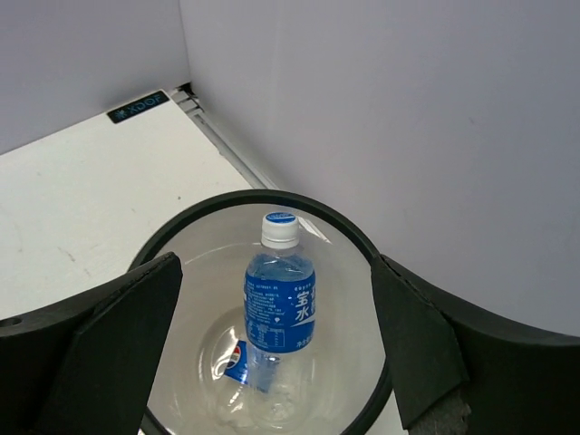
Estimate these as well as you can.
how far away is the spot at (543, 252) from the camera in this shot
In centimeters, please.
Somewhere near 30.5 cm.
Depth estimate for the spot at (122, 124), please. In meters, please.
Roughly 0.614 m.
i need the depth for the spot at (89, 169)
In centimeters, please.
It's roughly 56.2 cm from the lens.
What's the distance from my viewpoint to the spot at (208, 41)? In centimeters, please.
I'd estimate 56.5 cm.
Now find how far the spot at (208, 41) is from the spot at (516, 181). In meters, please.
Roughly 0.492 m.
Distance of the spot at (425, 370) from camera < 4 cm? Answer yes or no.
no
